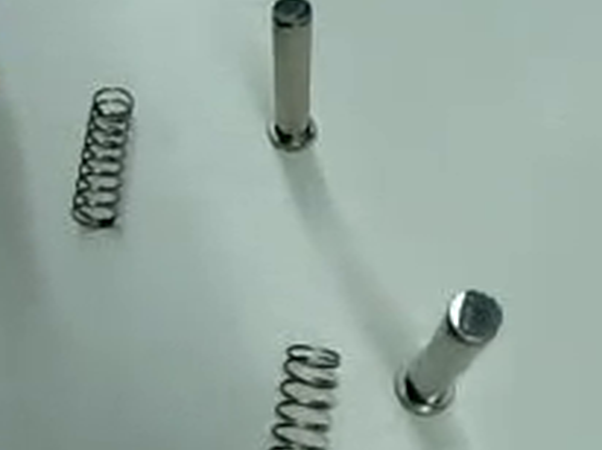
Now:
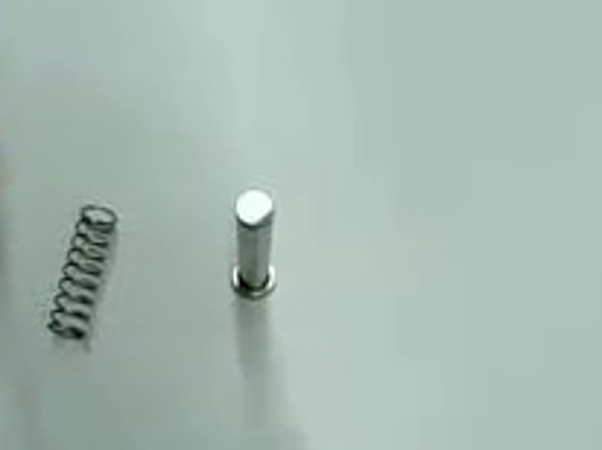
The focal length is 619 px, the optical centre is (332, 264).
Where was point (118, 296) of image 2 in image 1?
[144, 177]
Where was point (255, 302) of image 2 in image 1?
[301, 153]
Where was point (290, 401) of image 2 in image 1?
[359, 244]
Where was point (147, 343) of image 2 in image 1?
[186, 217]
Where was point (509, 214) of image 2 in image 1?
[529, 47]
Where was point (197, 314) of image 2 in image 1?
[236, 178]
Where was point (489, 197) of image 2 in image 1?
[504, 35]
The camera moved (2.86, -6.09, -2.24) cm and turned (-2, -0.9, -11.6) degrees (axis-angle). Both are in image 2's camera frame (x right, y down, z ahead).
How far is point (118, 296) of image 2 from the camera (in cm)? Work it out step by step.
Match in image 1: (144, 177)
Lens distortion: too large to triangulate
Depth by eye: about 22.7 cm
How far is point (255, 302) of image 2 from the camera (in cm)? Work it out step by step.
Match in image 1: (301, 153)
Lens distortion: small
With the camera's turn undone = (301, 153) rotated by (2, 0.9, 11.6) degrees = (336, 128)
Shift in y = 128 - 302 = -174 px
Pixels from centre = 128 - 264 = -136 px
Depth = (focal length * move down - pixels from centre * move ahead) / shift = (619 * (-6.09) - (-136) * (-2.24)) / (-174) = (-3769.71 - 304.64) / (-174) = -4074.35 / (-174) = 23.4 cm
